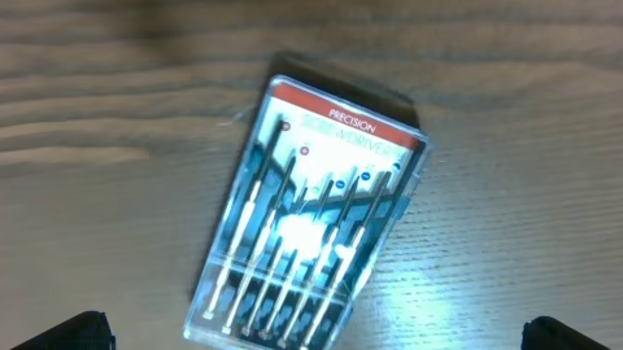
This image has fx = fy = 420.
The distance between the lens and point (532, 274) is 20.7 cm.
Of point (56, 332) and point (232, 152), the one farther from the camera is point (232, 152).
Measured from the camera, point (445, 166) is 18.9 cm away.
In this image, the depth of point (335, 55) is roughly 17.4 cm.
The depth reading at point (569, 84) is 17.8 cm.
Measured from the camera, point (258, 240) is 19.2 cm away.
